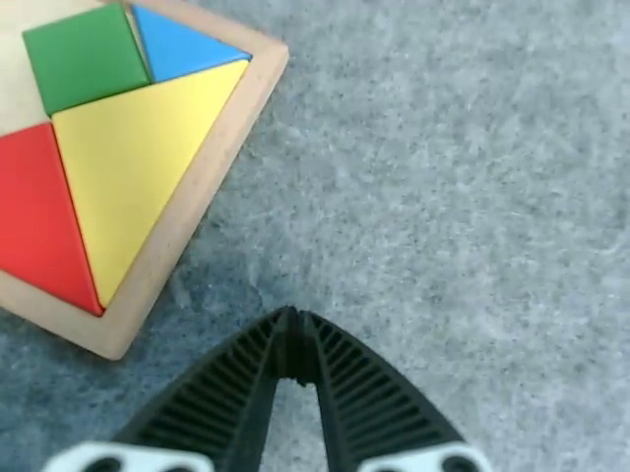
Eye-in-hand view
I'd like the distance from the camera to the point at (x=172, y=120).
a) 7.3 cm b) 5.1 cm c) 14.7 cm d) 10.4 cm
c
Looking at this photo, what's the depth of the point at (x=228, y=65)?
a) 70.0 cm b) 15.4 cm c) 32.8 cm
b
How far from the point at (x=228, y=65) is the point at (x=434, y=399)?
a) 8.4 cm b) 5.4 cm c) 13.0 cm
c
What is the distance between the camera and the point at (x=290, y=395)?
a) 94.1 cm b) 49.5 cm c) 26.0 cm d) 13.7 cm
d
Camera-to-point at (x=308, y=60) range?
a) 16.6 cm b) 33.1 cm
a
